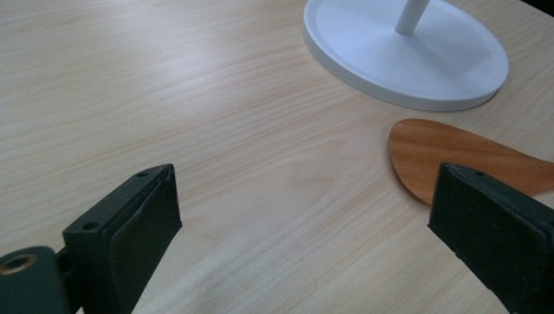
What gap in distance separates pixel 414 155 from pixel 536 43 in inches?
10.56

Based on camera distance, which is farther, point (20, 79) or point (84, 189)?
point (20, 79)

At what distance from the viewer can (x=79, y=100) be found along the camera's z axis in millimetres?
203

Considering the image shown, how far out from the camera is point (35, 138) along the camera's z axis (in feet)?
0.594

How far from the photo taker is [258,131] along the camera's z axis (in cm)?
20.4

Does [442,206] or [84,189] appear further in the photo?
[84,189]

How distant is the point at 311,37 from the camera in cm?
26.3

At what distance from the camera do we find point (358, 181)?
0.617ft

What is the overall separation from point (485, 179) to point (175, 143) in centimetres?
16.9

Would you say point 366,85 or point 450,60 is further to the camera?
point 450,60

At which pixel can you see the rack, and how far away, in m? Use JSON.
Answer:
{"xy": [407, 59], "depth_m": 0.260}

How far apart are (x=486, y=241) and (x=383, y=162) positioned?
0.424 feet

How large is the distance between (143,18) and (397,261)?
0.295 m

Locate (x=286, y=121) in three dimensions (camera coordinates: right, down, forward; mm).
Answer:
(7, -27, 213)

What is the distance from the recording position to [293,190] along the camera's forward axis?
17.9cm

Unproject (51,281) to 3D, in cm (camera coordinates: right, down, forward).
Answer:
(-4.2, 2.3, 5.2)

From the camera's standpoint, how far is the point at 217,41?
0.856 ft

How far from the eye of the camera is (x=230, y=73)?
0.777ft

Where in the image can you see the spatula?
(450, 157)
